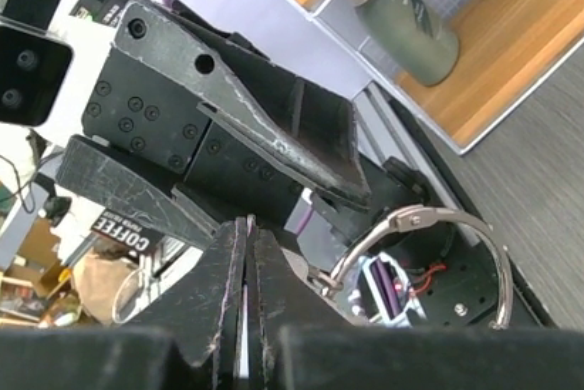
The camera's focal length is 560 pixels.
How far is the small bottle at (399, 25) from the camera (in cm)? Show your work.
True size ≈ 6.5 cm
Edges: (381, 45), (423, 2)
Apparent size = √((423 - 381)² + (45 - 2)²) = 60 px
Depth = focal length × true size / apparent size = 560 × 6.5 / 60 = 60.7 cm
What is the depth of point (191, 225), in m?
0.205
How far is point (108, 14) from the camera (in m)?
0.260
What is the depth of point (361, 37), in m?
0.711
